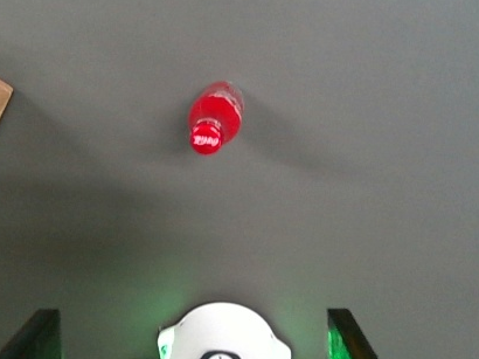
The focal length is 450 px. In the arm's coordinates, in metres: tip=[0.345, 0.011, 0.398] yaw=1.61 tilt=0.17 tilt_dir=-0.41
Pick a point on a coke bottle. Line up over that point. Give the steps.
Coke bottle: at (214, 118)
Where the gripper would land: (230, 135)
Offset right in the picture ≈ -0.013 m
Offset up in the picture ≈ 0.019 m
Picture right, in the arm's axes = (cos(yaw), sin(yaw)) = (cos(1.61), sin(1.61)) = (-0.039, 0.999)
Picture up, in the arm's axes = (-sin(yaw), cos(yaw)) = (-0.999, -0.039)
Move = offset right * picture right + offset up * picture up = -0.013 * (-0.039, 0.999) + 0.019 * (-0.999, -0.039) = (-0.018, -0.014) m
New position = tip + move = (0.345, 0.011) + (-0.018, -0.014) = (0.327, -0.003) m
Distance to move = sqrt((-0.018)^2 + (-0.014)^2) = 0.023 m
Lined up already (within 0.02 m)? 0.023 >= 0.02, so no
